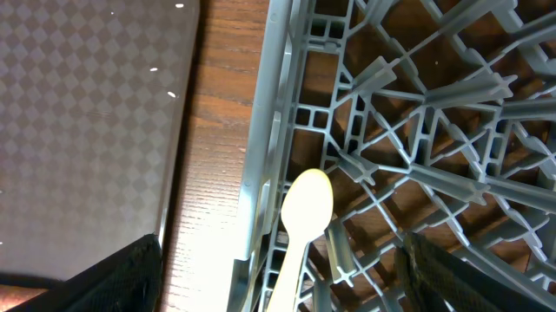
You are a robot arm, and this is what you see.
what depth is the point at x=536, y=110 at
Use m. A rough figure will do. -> About 0.17 meters.
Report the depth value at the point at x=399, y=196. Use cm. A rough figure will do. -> About 22 centimeters.
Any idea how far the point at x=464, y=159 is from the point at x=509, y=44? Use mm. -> About 84 millimeters.
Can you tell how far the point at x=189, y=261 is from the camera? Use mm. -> About 252 millimeters.
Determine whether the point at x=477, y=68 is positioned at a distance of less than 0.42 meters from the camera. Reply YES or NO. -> YES.
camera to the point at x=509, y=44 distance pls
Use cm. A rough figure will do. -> About 19 centimeters.
